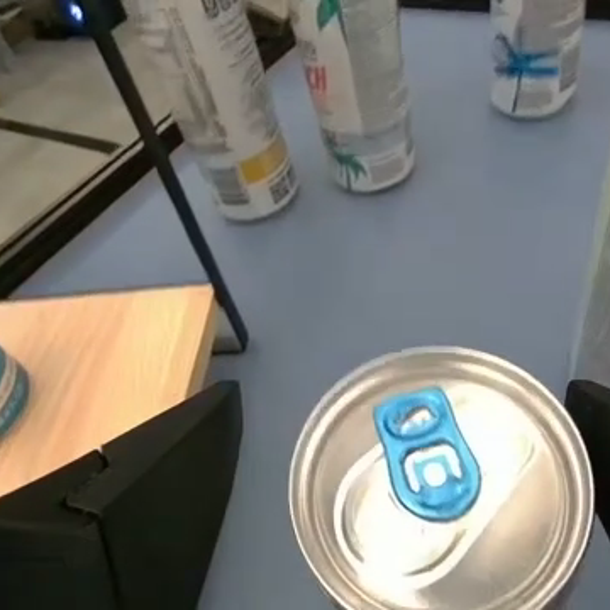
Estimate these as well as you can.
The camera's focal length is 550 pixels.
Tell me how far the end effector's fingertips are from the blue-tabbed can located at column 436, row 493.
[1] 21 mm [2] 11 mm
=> [1] 21 mm
